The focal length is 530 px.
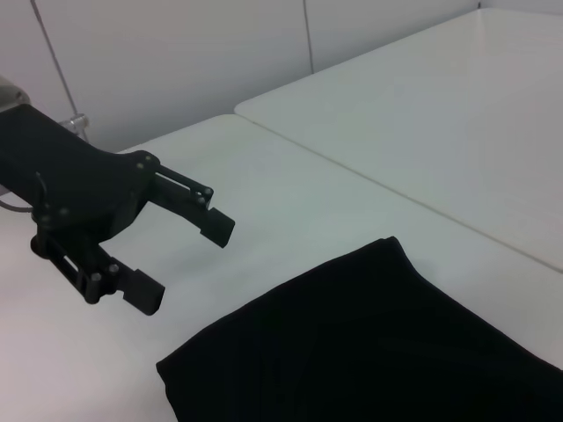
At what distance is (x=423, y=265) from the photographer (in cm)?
45.1

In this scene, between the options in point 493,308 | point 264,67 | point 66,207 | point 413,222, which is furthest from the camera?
point 264,67

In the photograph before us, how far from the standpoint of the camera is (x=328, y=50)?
941 millimetres

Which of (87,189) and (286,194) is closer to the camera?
(87,189)

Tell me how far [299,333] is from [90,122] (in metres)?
0.53

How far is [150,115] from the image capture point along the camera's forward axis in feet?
2.70

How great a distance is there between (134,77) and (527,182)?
0.55m

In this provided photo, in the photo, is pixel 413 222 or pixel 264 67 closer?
pixel 413 222

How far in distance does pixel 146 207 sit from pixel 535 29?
722 mm

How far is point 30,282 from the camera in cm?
52.5

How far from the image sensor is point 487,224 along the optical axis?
1.587ft

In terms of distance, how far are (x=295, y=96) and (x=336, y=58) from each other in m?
0.17

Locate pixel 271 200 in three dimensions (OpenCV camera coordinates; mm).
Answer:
(-17, -14, 584)

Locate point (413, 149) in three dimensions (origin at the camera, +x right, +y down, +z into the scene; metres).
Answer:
(0.149, -0.075, 0.629)

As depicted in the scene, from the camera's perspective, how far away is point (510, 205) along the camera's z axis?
0.50 metres

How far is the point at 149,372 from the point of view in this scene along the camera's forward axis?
0.40 meters

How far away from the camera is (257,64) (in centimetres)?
88.1

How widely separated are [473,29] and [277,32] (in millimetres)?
367

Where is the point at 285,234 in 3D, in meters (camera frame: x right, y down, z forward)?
(-0.001, 0.021, 0.522)

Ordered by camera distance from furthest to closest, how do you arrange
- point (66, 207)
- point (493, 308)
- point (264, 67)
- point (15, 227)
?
point (264, 67), point (15, 227), point (493, 308), point (66, 207)

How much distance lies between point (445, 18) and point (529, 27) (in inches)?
6.77

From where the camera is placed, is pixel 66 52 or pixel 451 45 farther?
pixel 451 45

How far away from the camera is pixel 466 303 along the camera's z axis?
0.41m
